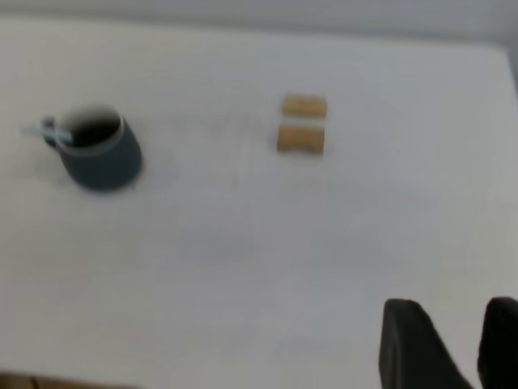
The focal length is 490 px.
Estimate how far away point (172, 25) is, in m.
0.801
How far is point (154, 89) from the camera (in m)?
0.722
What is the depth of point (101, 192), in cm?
62.2
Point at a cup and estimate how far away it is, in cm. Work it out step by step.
Position in the image: (94, 141)
Endpoints: (66, 114), (130, 182)
Apparent span = √((130 - 66)² + (182 - 114)²) = 93 px
True span ≈ 11.1 cm
Depth = focal length · true span / apparent span = 490 · 11.1 / 93 = 58.5 cm
